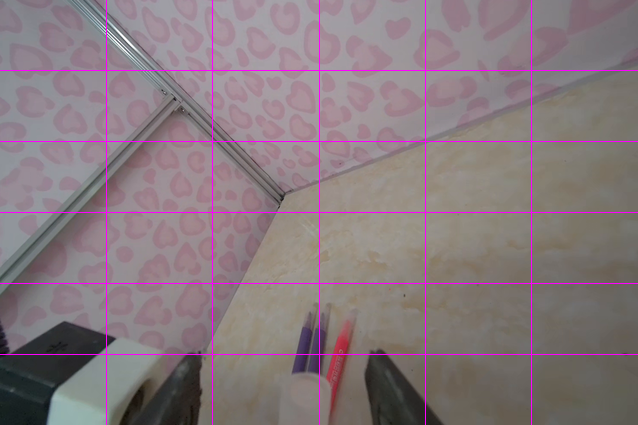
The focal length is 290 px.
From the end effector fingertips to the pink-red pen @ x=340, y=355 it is 31.6 centimetres.
